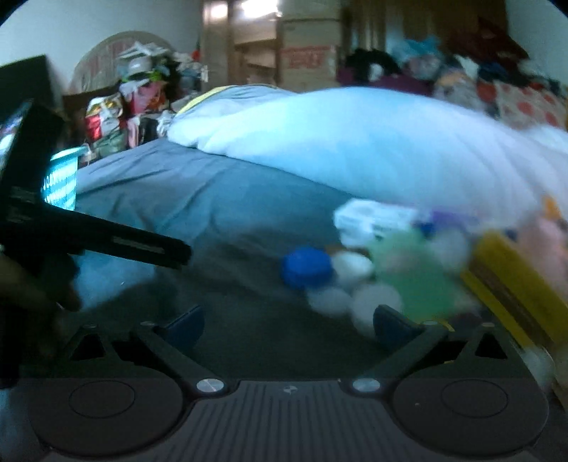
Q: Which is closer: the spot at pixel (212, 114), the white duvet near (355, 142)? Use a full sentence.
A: Between the spot at pixel (212, 114) and the white duvet near (355, 142), the one closer to the camera is the white duvet near (355, 142).
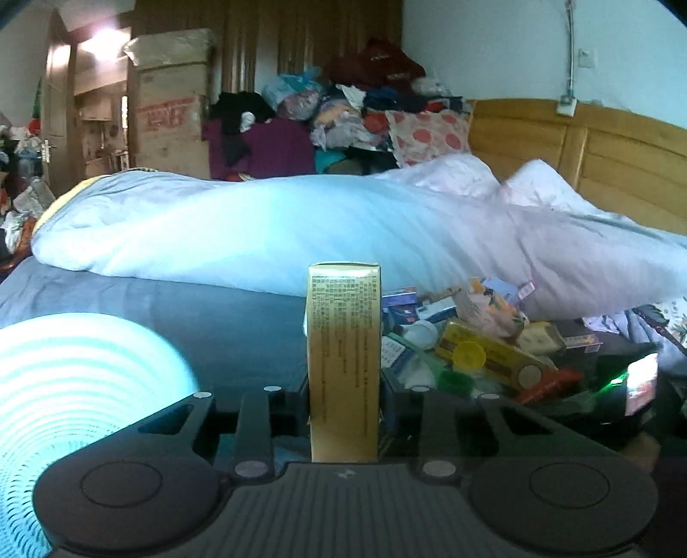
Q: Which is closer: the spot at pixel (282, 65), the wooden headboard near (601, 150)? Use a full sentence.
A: Between the spot at pixel (282, 65) and the wooden headboard near (601, 150), the one closer to the camera is the wooden headboard near (601, 150).
